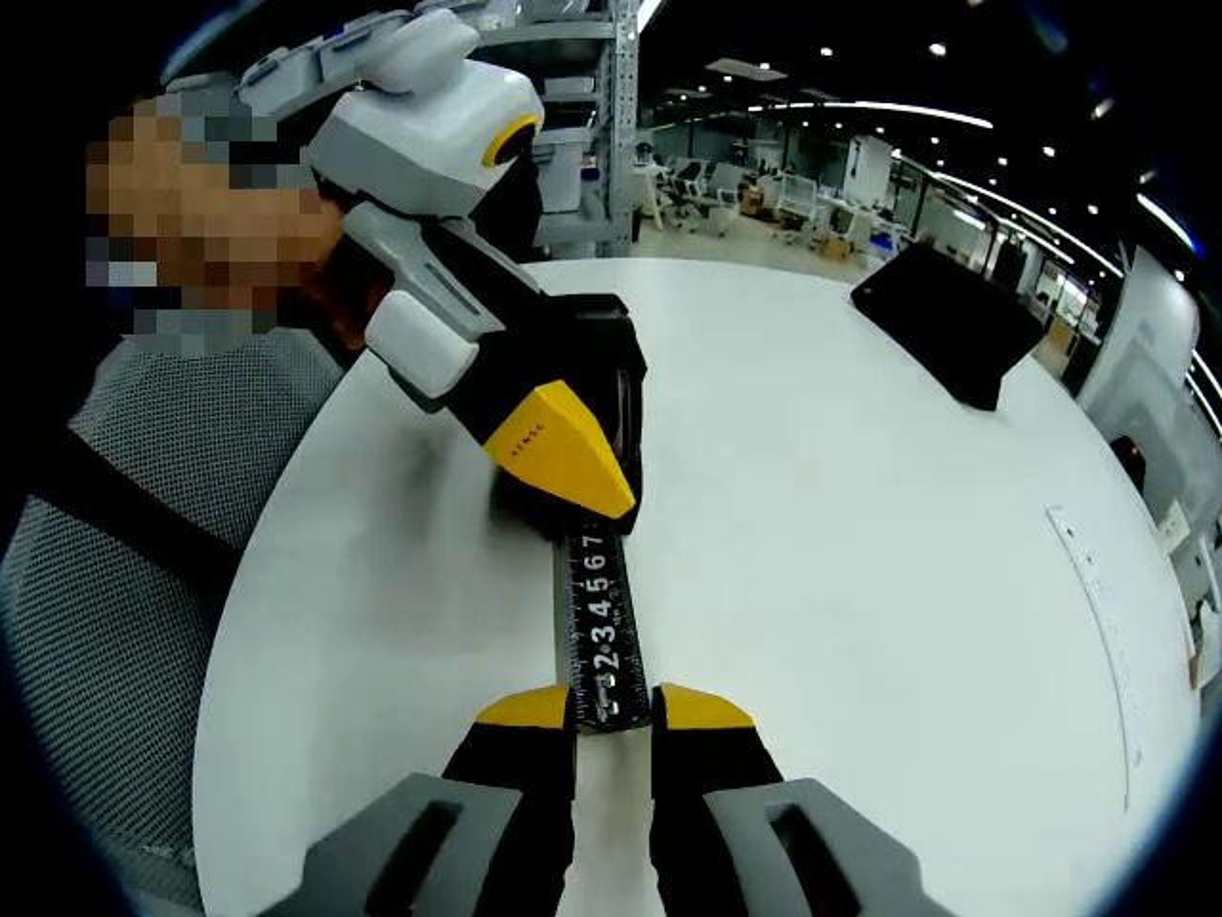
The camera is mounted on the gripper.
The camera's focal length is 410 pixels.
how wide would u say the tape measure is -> It measures about 0.9 inches.
